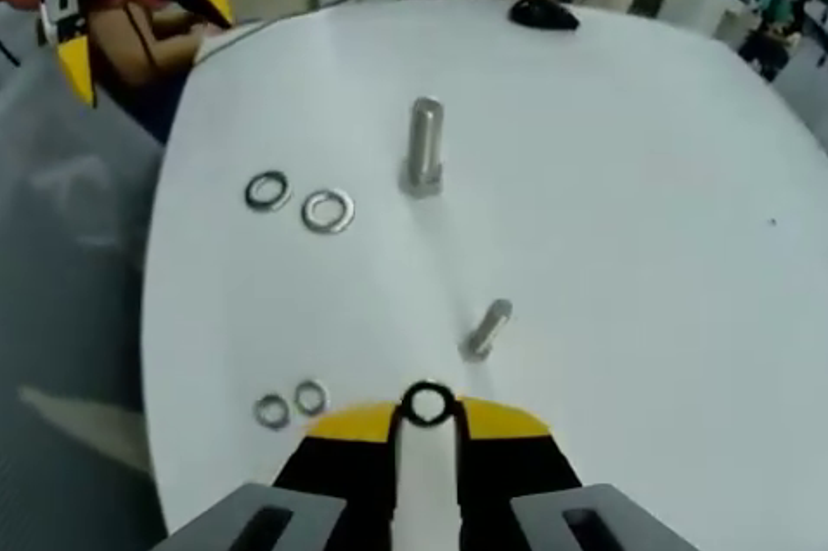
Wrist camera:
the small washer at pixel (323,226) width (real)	3.6 cm
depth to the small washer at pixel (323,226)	23.5 cm
